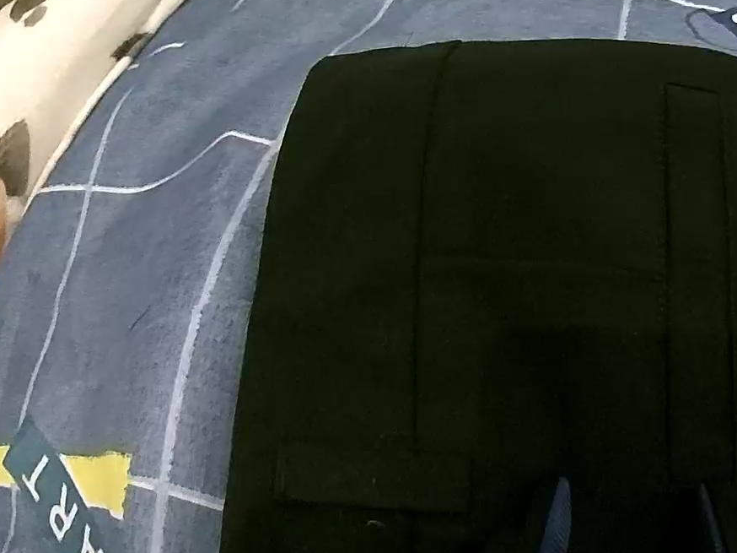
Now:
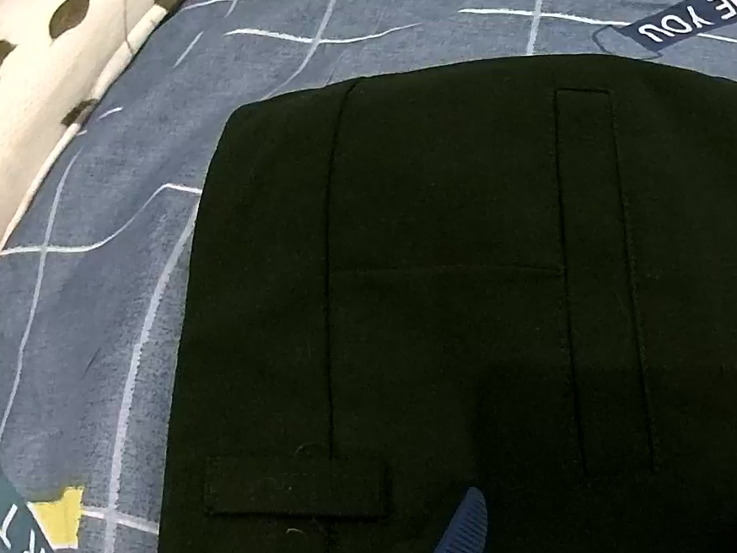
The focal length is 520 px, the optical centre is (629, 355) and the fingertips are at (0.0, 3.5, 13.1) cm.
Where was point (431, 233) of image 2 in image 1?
[536, 225]
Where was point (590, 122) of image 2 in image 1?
[699, 123]
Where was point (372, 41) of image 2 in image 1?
out of view
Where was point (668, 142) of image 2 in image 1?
out of view
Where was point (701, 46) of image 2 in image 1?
out of view
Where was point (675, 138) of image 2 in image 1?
out of view
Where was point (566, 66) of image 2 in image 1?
[675, 58]
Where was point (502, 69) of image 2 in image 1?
[609, 54]
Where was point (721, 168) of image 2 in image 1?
out of view
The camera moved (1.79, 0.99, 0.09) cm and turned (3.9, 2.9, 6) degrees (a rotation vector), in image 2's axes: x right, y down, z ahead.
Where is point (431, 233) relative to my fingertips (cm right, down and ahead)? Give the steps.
Same point in image 1: (536, 225)
Lens distortion: too large to triangulate
Depth by eye ≈ 12.1 cm
Right of the camera ≈ -4.9 cm
Down from the camera ≈ -3.0 cm
From the fingertips = (right, down, depth) − fingertips = (-4.9, -3.0, 12.1) − (0.0, 3.5, 13.1) = (-4.9, -6.5, -1.0) cm
Between the fingers? no
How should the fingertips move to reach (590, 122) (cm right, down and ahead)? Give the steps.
Same point in image 1: (699, 123)
Lens distortion: too large to triangulate
Depth by eye ≈ 14.2 cm
Right of the camera ≈ -1.1 cm
Down from the camera ≈ -6.8 cm
From the fingertips = (right, down, depth) − fingertips = (-1.1, -6.8, 14.2) − (0.0, 3.5, 13.1) = (-1.1, -10.3, 1.1) cm
Between the fingers? no
